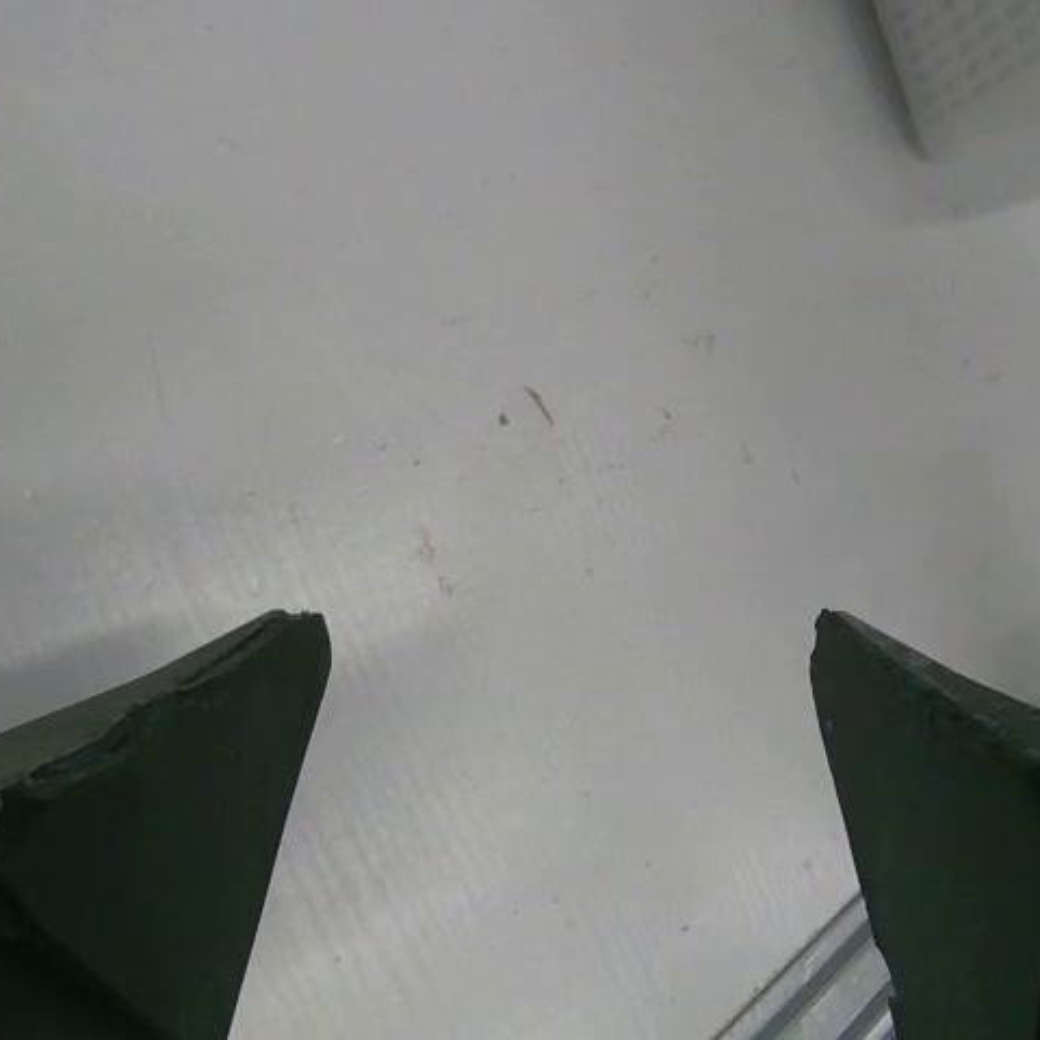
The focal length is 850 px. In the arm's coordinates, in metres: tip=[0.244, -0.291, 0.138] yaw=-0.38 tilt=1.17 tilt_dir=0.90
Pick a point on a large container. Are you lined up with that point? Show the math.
Large container: at (989, 70)
Going straight down, the gripper lands at: (336, 658)
Offset right in the image ≈ 0.255 m
Offset up in the image ≈ 0.267 m
Image right, in the arm's axes = (cos(yaw), sin(yaw)) = (cos(-0.38), sin(-0.38)) = (0.929, -0.371)
Image up, in the arm's axes = (-sin(yaw), cos(yaw)) = (0.371, 0.929)
Move = offset right × image right + offset up × image up = 0.255 × (0.929, -0.371) + 0.267 × (0.371, 0.929) = (0.336, 0.153) m
New position = tip + move = (0.244, -0.291) + (0.336, 0.153) = (0.580, -0.138) m
Distance to move = √(0.336² + 0.153²) = 0.369 m
Lined up (within 0.02 m)? 0.369 ≥ 0.02, so no
